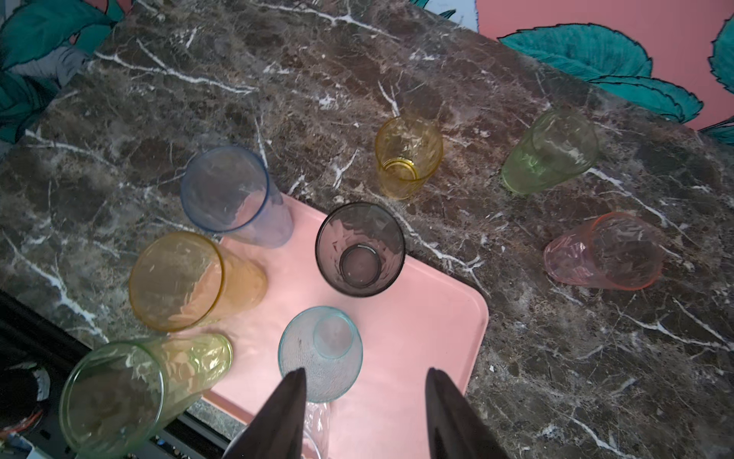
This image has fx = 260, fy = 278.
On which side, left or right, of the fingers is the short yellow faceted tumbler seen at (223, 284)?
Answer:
Left.
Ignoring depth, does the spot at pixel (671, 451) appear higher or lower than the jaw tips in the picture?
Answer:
Lower.
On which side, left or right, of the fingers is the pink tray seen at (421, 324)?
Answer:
Right.
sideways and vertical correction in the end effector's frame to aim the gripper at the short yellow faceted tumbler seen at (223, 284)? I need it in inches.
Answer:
Left: 4.8 inches, then down: 1.9 inches.
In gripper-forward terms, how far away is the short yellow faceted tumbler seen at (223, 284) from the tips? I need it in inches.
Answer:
4.9 inches.
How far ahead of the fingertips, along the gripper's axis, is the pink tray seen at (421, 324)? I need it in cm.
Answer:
20.6 centimetres.
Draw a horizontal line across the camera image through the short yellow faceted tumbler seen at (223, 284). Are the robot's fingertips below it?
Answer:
Yes.
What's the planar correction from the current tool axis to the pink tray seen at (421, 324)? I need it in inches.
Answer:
Right: 3.3 inches, then down: 6.8 inches.
